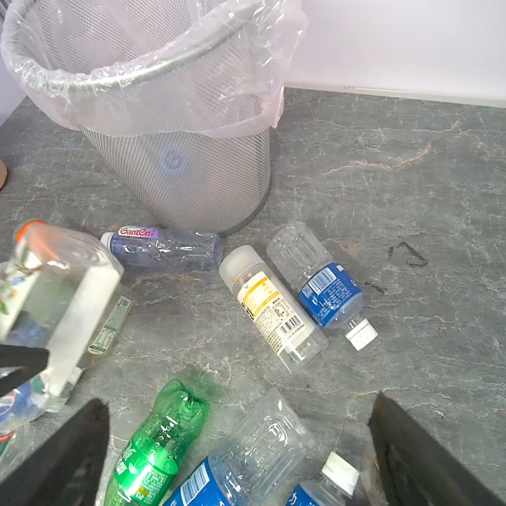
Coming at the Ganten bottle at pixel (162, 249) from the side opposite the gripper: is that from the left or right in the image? left
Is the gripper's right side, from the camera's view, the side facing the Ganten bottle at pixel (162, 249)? no
